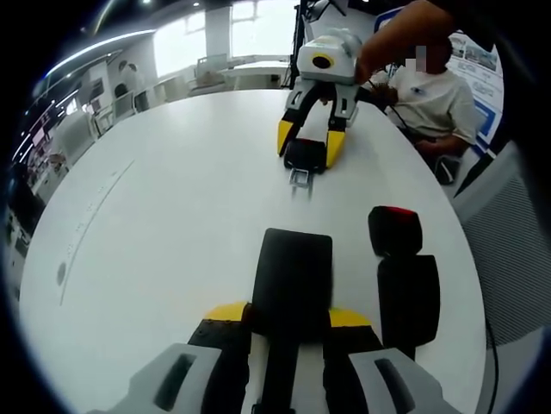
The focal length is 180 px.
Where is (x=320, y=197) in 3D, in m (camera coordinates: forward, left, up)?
(0.198, -0.041, 0.028)

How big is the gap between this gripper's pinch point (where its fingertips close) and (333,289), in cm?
4.4

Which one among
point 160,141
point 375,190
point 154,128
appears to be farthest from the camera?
point 154,128

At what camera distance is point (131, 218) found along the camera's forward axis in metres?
0.171

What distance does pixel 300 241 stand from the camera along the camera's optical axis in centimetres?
12.2

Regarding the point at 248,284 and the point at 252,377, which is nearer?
the point at 252,377

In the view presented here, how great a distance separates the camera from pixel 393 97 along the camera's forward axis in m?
0.690

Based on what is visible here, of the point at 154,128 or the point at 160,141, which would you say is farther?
the point at 154,128

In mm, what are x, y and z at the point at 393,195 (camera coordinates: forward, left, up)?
(208, -144, 35)

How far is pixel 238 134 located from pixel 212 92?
219.1cm

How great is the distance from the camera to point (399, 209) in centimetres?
15.4

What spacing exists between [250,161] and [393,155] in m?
0.252

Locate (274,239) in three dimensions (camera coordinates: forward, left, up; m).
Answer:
(0.123, 0.006, -0.012)

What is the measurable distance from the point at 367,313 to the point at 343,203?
11.7 centimetres

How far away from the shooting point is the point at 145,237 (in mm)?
157

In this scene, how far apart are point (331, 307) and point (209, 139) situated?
0.307m

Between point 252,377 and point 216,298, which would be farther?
point 216,298

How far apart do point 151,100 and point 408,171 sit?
3.780 m

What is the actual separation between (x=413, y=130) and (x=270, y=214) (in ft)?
3.093

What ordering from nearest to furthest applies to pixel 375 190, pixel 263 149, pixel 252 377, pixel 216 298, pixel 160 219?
pixel 252 377
pixel 216 298
pixel 160 219
pixel 375 190
pixel 263 149

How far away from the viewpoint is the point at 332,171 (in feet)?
0.748

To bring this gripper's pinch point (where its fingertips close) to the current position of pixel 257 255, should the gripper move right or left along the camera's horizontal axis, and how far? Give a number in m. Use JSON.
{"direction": "left", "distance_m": 0.025}

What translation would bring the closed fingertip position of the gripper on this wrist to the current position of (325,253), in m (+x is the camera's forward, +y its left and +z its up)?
(0.002, -0.024, 0.038)

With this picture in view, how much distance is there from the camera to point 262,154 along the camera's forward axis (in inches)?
9.65

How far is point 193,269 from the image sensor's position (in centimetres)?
14.2

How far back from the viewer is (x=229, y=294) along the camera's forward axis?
13.2 centimetres

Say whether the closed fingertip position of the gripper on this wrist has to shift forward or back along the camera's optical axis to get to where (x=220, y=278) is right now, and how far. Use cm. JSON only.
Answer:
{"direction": "forward", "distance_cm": 2.4}
